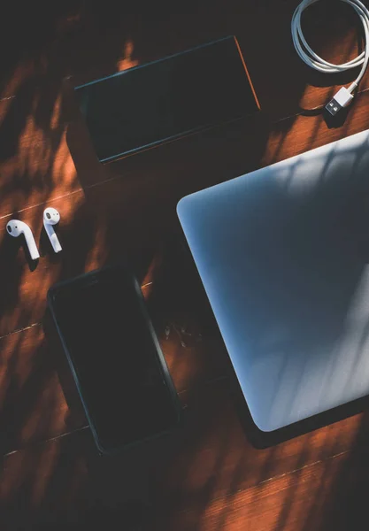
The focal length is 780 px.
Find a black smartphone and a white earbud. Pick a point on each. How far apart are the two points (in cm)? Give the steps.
Black smartphone: at (115, 357), depth ≈ 66.3 cm
White earbud: at (49, 228), depth ≈ 69.2 cm
Difference across the image ≈ 12.7 cm
Depth difference = 69.2 - 66.3 = 2.9 cm
Straight-line distance = sqrt(difference across the image^2 + depth difference^2) = sqrt(12.7^2 + 2.9^2) = 13.0 cm
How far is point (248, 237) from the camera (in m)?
0.613
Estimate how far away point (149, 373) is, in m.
0.664
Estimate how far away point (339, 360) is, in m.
0.613
